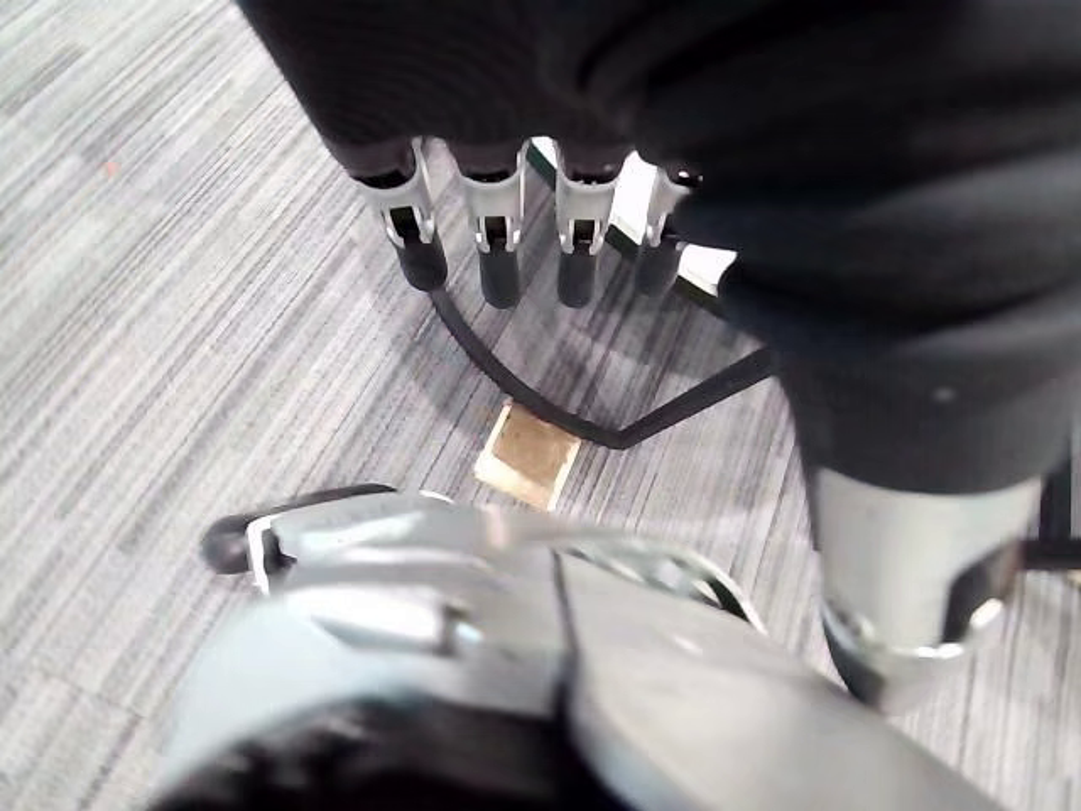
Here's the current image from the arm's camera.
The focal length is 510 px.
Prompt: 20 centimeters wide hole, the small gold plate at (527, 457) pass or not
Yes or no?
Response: yes

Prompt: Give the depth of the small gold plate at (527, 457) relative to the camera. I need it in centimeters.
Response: around 61.7 centimeters

